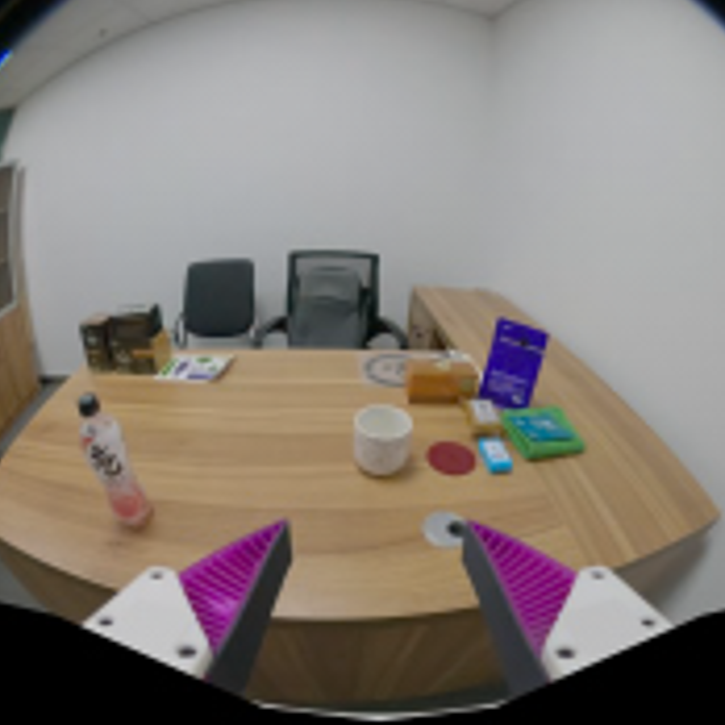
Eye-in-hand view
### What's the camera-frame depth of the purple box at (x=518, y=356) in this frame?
74.3 cm

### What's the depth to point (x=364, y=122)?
162.7 cm

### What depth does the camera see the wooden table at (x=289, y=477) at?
55.9 cm

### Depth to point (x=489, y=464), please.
59.3 cm

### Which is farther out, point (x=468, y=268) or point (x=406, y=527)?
Point (x=468, y=268)

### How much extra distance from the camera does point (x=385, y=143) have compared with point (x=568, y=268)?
51.5 cm

